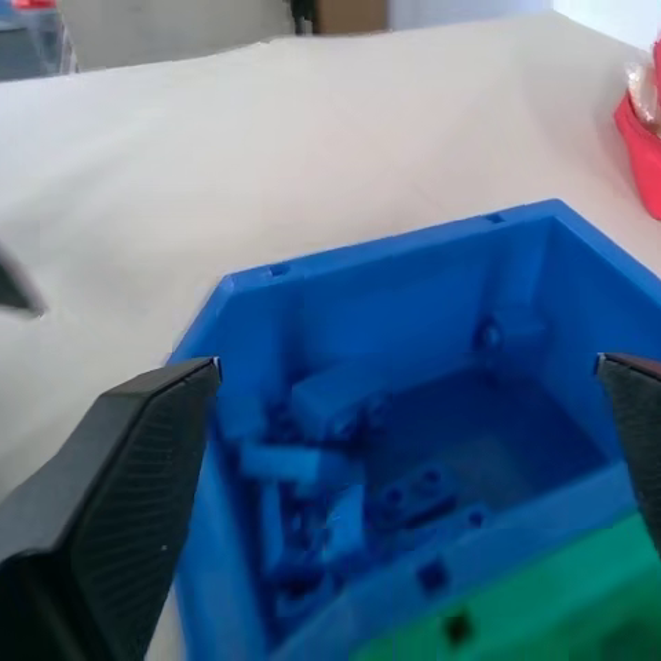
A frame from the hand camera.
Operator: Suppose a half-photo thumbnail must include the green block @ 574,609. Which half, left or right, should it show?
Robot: right
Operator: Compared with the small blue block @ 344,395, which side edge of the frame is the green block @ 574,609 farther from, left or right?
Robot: left
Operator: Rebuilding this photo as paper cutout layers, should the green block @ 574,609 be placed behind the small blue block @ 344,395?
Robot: no
